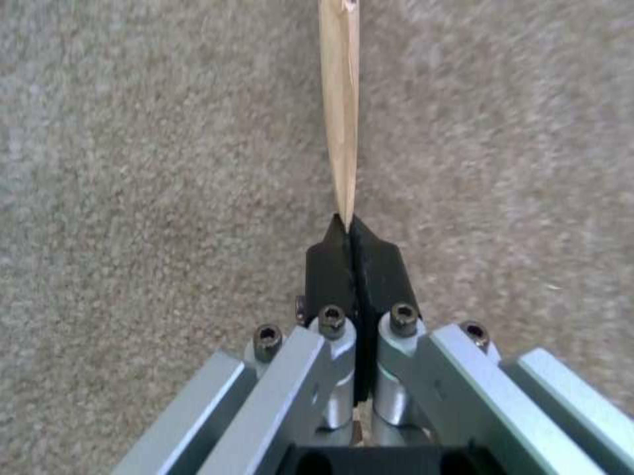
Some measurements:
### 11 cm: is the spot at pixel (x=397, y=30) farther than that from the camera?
yes

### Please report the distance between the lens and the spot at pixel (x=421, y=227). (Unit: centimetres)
About 15.3 cm.

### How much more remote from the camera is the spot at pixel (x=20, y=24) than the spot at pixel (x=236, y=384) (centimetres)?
6.0 cm, approximately.

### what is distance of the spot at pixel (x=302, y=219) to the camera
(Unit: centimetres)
14.6 cm, roughly.

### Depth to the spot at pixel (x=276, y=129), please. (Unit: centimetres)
About 14.6 cm from the camera.

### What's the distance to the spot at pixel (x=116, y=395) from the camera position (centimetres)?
The camera is 13.4 cm from the spot at pixel (x=116, y=395).

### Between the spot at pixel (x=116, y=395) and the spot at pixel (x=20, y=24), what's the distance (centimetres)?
~12.4 cm

